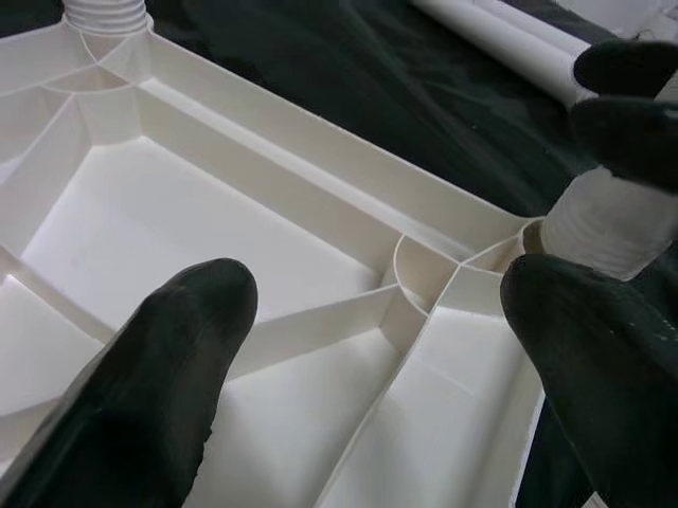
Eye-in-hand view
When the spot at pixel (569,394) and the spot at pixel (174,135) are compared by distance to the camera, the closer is the spot at pixel (569,394).
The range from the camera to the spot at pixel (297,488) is 15.4 cm.
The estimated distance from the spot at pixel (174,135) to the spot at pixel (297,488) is 20.0 cm.
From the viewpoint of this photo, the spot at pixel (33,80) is 26.2 cm away.
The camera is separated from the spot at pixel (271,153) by 26.6 cm.
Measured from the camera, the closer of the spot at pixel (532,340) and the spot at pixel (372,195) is the spot at pixel (532,340).
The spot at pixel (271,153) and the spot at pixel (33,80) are 15.4 cm apart.
